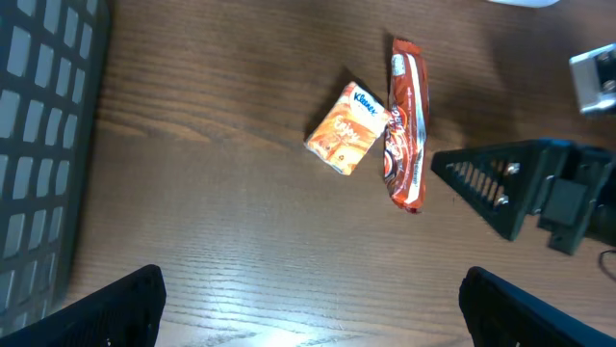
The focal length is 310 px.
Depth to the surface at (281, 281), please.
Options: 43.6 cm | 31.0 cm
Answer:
31.0 cm
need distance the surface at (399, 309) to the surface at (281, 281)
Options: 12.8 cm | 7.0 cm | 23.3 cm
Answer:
12.8 cm
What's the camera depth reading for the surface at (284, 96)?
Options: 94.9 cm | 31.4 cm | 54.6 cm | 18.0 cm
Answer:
31.4 cm
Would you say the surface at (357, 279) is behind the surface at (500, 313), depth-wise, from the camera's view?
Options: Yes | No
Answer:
Yes
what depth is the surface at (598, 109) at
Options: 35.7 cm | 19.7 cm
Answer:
19.7 cm
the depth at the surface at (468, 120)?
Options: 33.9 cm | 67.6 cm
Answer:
33.9 cm
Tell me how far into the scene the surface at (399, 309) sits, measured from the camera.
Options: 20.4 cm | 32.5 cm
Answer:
32.5 cm
